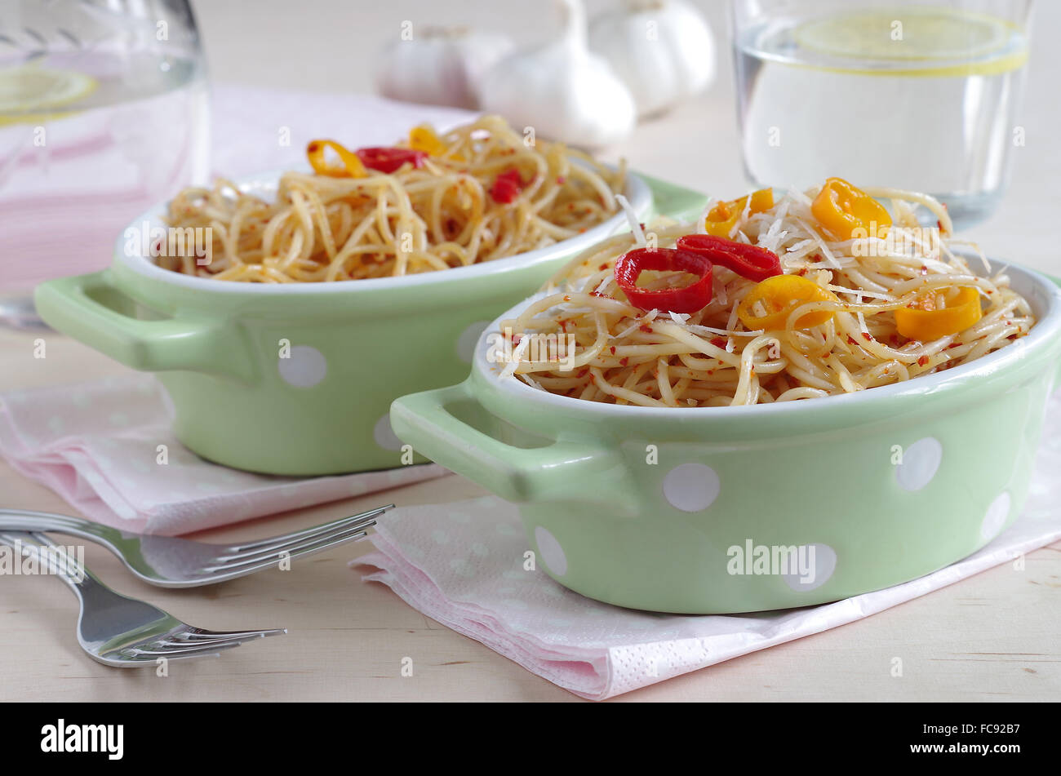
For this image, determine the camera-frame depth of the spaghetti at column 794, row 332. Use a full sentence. The camera is separated from the spaghetti at column 794, row 332 by 464 millimeters.
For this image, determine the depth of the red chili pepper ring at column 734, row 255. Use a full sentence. The camera is separated from the red chili pepper ring at column 734, row 255 by 474 millimeters.
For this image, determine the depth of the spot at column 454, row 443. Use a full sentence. The camera is separated from the spot at column 454, row 443 by 449 millimeters.
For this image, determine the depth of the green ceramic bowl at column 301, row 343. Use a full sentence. The camera is separated from the green ceramic bowl at column 301, row 343 by 541 millimeters.
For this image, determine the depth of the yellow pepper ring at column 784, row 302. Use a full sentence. The camera is separated from the yellow pepper ring at column 784, row 302 by 466 millimeters.
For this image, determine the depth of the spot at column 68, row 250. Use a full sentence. The camera is separated from the spot at column 68, row 250 by 676 millimeters.
